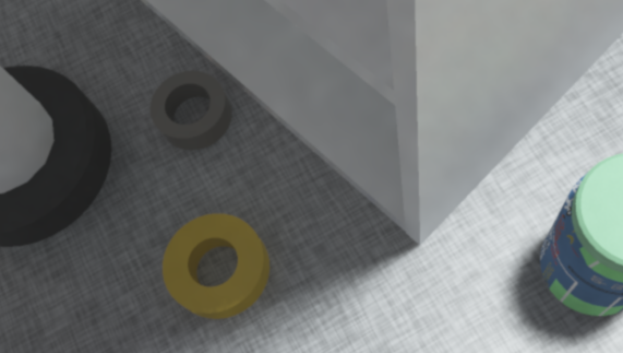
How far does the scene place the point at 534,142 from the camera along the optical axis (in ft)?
1.519

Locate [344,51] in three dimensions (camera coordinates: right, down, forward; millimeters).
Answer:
(14, -52, 296)

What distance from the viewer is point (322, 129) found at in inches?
18.75

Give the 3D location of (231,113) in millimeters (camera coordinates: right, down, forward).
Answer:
(-56, -45, 506)

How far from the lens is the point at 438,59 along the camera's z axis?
0.260 m

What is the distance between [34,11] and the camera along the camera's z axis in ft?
1.861

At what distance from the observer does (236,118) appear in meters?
0.504

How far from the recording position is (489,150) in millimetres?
416

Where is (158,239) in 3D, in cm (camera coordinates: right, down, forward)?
(-10.2, 4.2, 47.7)

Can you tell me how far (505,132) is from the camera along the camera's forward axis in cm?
41.8

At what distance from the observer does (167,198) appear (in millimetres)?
488

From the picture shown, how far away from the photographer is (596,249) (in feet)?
1.074

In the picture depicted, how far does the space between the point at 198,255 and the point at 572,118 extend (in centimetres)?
26.6
